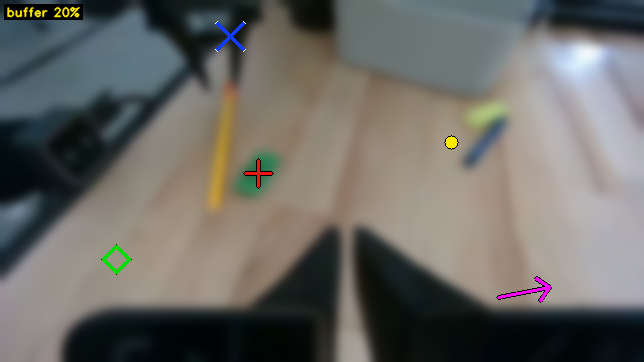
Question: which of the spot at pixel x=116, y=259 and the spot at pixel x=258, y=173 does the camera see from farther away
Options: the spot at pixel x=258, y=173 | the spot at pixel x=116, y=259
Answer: the spot at pixel x=258, y=173

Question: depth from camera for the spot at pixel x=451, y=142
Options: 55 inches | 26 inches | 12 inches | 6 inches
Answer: 12 inches

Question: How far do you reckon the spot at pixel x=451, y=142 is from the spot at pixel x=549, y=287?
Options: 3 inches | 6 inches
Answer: 6 inches

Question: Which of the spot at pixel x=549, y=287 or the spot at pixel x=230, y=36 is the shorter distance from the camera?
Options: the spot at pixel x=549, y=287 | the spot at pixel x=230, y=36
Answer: the spot at pixel x=549, y=287

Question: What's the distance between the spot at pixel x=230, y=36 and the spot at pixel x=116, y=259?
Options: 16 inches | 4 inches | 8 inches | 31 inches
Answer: 8 inches

